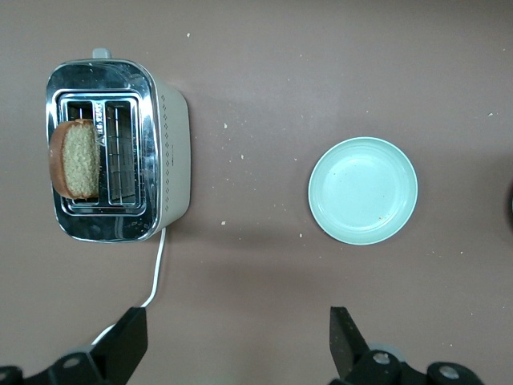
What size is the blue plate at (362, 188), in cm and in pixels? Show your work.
Physical size ≈ 19.7 cm
Opposite edges: (309, 190), (417, 190)
Apparent size = 417 − 309 = 108 px
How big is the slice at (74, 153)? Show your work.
Physical size ≈ 9.8 cm
Opposite edges: (74, 121), (74, 198)
Apparent size = 198 − 121 = 77 px
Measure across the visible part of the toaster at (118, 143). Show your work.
Physical size ≈ 24.3 cm
Opposite edges: (113, 58), (125, 242)
Apparent size = √((125 − 113)² + (242 − 58)²) = 184 px
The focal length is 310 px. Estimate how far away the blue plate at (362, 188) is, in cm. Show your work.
Depth = focal length × physical size / apparent size = 310 × 19.7 / 108 = 56.5 cm
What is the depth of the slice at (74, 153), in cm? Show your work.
Depth = focal length × physical size / apparent size = 310 × 9.8 / 77 = 39.5 cm
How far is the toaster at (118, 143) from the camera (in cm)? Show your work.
Depth = focal length × physical size / apparent size = 310 × 24.3 / 184 = 40.9 cm
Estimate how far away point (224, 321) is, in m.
0.627
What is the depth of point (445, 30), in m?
0.545
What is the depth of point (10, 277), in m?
0.634
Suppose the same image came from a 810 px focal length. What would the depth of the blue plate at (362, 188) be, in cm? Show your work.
Depth = focal length × physical size / apparent size = 810 × 19.7 / 108 = 147.8 cm
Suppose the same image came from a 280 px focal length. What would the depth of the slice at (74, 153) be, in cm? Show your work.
Depth = focal length × physical size / apparent size = 280 × 9.8 / 77 = 35.6 cm
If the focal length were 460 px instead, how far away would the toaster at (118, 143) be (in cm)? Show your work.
Depth = focal length × physical size / apparent size = 460 × 24.3 / 184 = 60.8 cm
